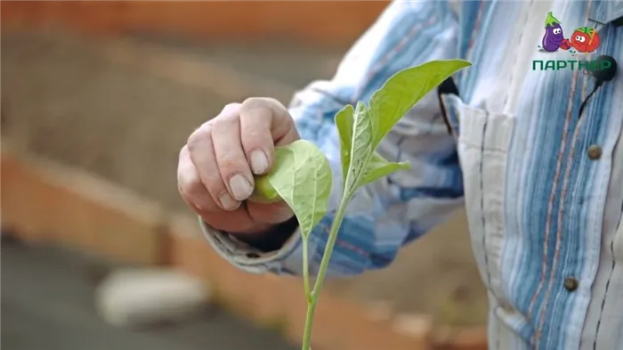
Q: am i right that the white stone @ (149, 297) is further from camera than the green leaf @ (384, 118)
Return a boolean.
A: true
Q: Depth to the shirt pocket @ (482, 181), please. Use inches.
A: About 48.1 in from the camera.
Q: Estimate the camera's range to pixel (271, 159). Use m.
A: Close to 1.094 m.
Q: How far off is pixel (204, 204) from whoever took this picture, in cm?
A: It's 117.6 cm away.
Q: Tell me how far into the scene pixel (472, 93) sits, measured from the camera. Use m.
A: It's roughly 1.239 m from the lens.
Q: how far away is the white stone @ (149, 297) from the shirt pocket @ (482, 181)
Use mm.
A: I get 1674 mm.
